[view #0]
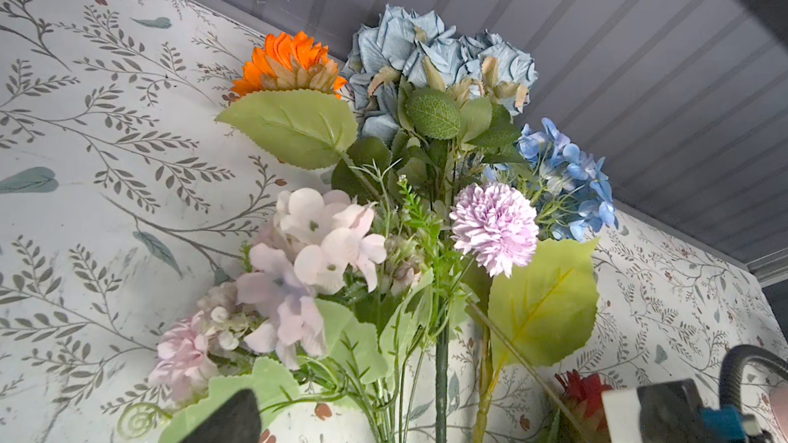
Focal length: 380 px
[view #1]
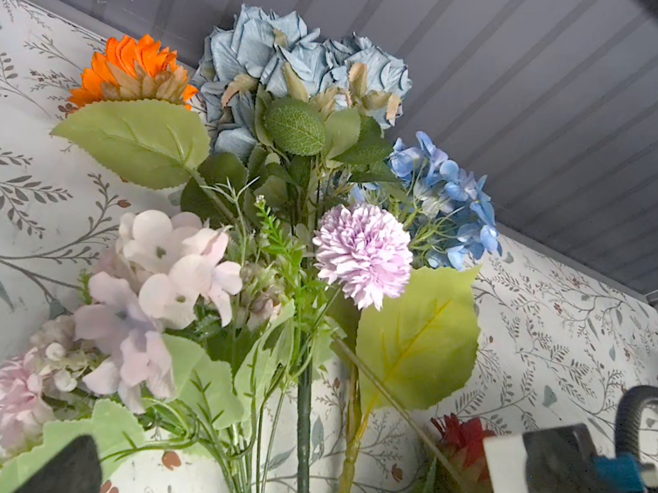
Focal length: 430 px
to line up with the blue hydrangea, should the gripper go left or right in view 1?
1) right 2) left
1
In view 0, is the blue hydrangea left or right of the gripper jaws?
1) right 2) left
1
